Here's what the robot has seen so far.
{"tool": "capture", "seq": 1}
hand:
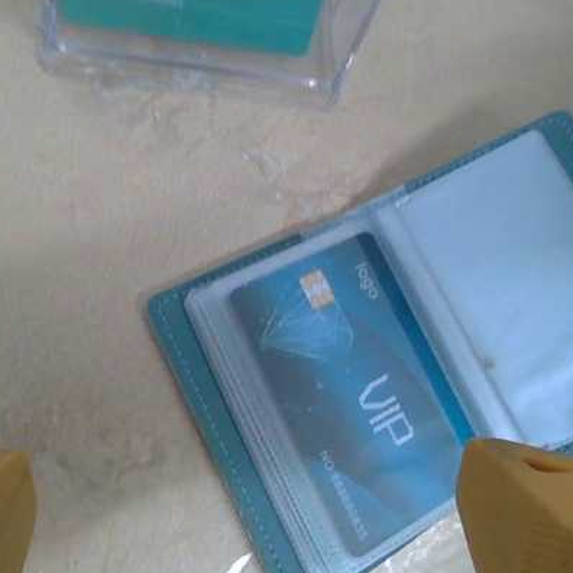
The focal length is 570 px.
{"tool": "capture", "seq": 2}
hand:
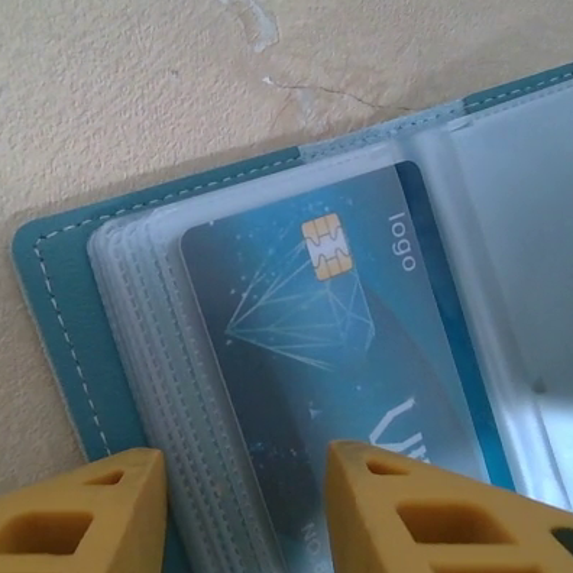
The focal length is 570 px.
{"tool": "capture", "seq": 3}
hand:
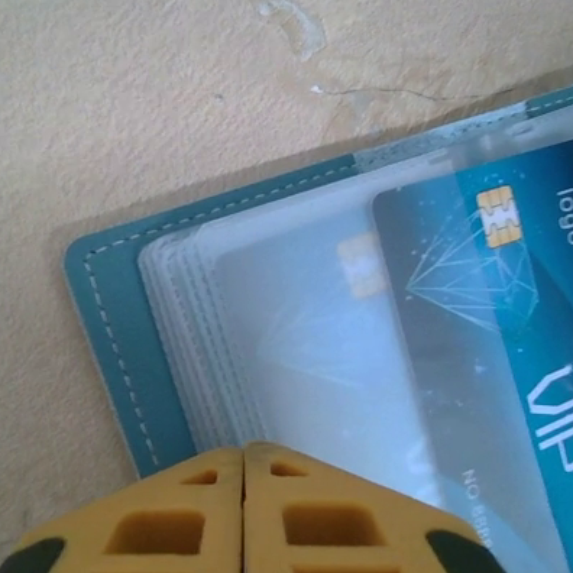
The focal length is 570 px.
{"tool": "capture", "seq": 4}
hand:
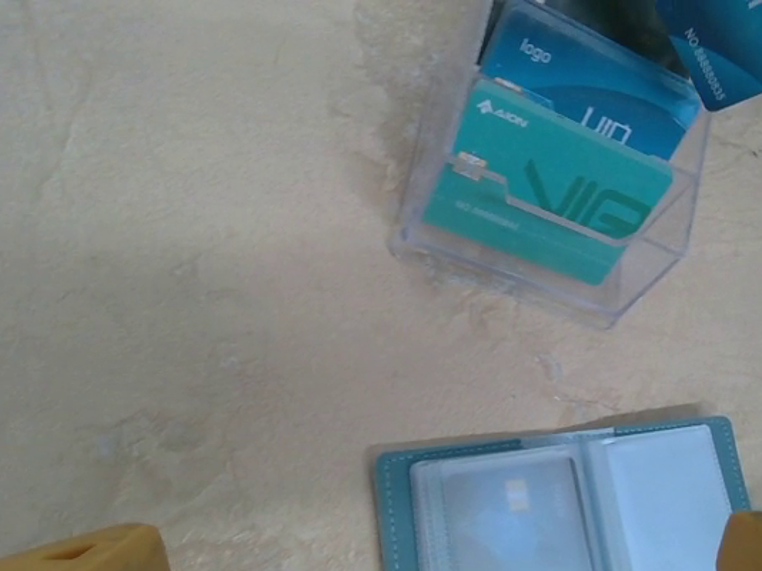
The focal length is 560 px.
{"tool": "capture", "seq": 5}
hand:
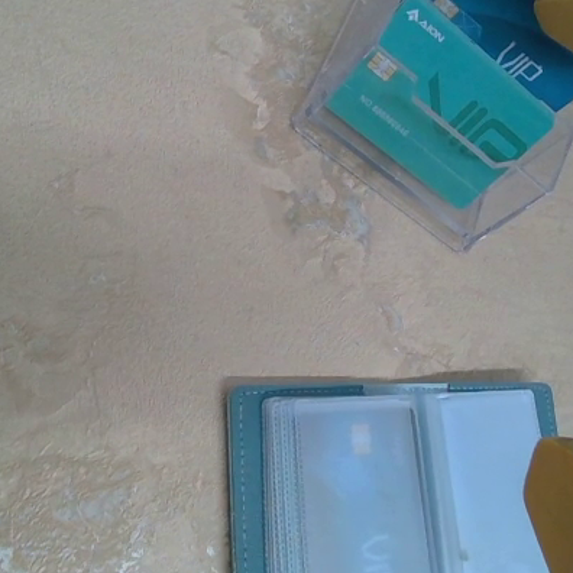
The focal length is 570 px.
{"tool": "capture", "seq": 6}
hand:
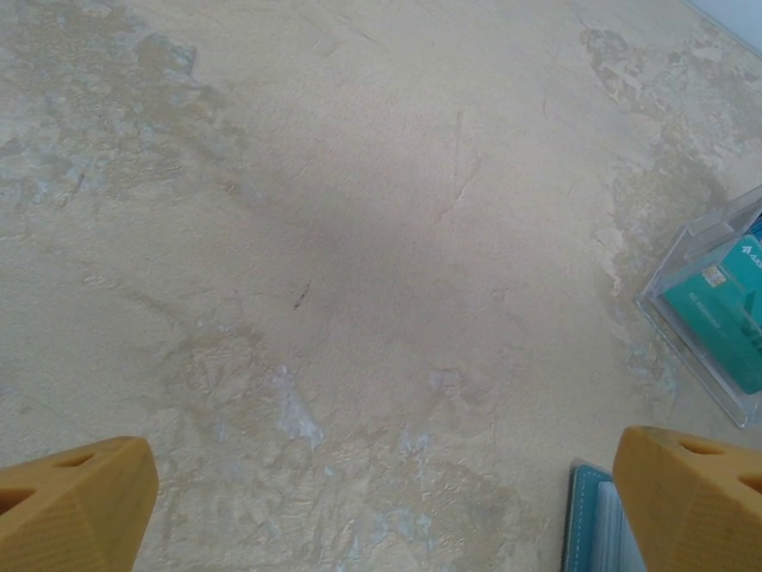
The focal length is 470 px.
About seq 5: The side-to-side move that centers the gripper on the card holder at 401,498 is 0.060 metres right.
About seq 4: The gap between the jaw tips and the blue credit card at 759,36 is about 0.180 metres.
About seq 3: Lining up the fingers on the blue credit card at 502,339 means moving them 0.050 metres right and 0.012 metres up.
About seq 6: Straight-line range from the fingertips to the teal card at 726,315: 0.278 metres.
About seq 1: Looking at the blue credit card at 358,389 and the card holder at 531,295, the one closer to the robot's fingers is the blue credit card.
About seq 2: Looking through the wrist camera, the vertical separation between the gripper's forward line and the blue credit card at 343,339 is 0.015 metres up.
